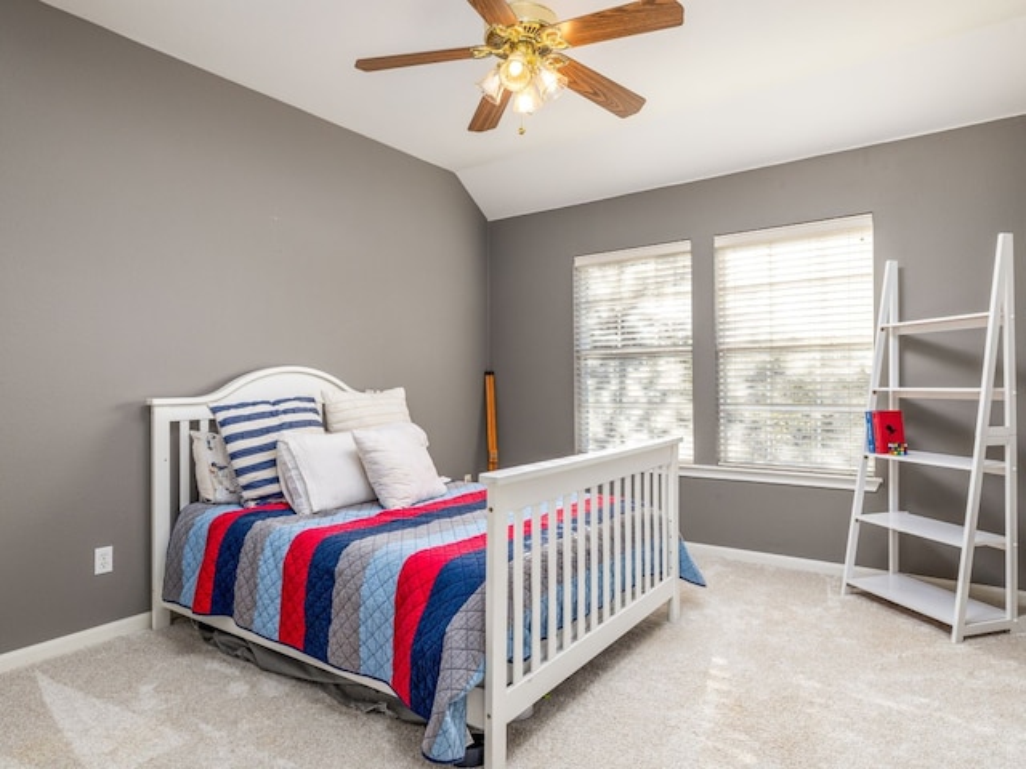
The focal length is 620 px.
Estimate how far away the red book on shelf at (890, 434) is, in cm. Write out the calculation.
Edges: (888, 409), (888, 453)
True size ~ 21.3 cm
Size in the image = 453 - 409 = 44 px
Distance = focal length * true size / size in the image = 620 * 21.3 / 44 = 300.1 cm
